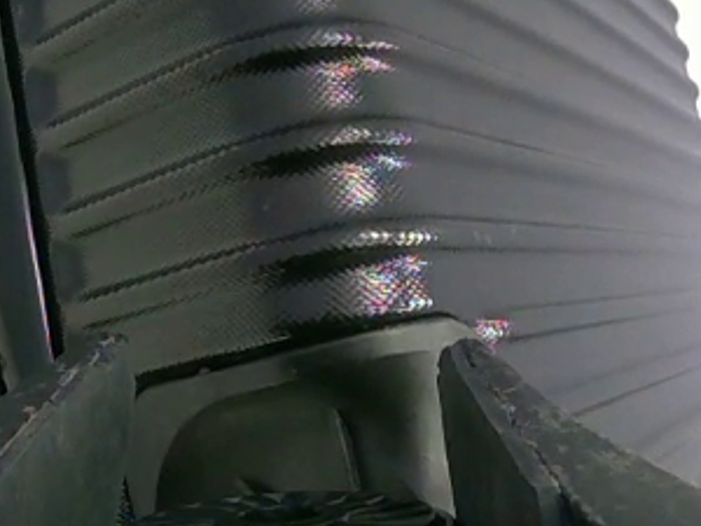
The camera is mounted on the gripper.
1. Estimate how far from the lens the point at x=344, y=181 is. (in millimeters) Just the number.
177
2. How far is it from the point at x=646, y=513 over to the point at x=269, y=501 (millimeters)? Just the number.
71
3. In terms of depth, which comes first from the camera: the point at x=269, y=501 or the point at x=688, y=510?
point at x=688, y=510
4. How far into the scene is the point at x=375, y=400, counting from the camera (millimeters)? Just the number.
176
